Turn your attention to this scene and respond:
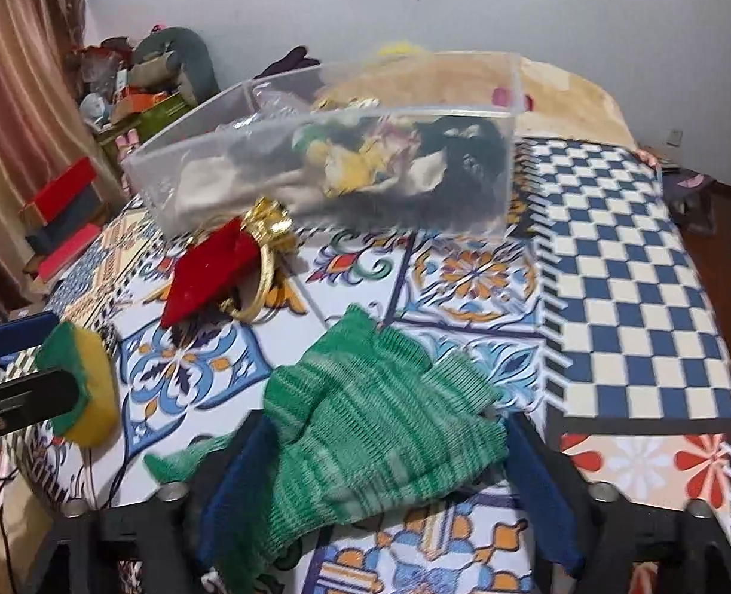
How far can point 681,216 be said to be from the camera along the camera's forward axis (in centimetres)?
100.8

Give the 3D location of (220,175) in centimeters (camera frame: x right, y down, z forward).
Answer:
(-8.7, -7.4, 20.2)

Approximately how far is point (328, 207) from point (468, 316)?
0.323ft

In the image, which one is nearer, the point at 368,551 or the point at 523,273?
the point at 368,551

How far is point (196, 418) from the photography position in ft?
0.471

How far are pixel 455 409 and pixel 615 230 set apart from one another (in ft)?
0.498

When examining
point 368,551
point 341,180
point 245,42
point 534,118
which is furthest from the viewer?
point 245,42

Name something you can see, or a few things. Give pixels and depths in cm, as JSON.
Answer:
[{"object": "patterned tablecloth", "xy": [623, 300], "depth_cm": 14.1}]

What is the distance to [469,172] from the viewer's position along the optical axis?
0.512 feet

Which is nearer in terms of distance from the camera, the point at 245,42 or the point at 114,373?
the point at 114,373

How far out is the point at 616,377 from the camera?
4.67 inches

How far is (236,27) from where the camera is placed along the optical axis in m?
1.298

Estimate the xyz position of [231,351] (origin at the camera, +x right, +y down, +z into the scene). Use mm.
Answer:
(-64, 25, 166)

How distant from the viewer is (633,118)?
1.170 meters

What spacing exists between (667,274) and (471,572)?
0.555 ft

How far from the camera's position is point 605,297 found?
0.477 ft

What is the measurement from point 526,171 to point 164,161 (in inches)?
9.48

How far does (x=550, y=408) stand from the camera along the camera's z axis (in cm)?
11.8
